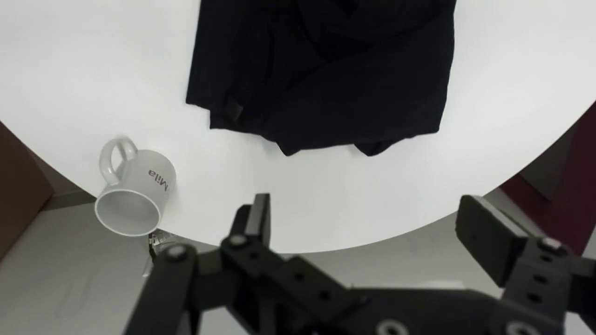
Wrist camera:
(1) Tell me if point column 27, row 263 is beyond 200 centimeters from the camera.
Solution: No.
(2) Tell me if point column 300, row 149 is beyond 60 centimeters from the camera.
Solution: No.
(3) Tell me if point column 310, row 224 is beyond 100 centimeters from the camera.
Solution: No.
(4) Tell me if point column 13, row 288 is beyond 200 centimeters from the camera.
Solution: No.
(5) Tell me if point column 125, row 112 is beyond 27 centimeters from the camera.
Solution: Yes.
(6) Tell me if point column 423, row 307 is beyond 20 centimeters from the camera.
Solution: No.
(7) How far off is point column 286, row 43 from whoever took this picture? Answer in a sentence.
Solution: Along the camera's viewing axis, point column 286, row 43 is 41.2 centimeters out.
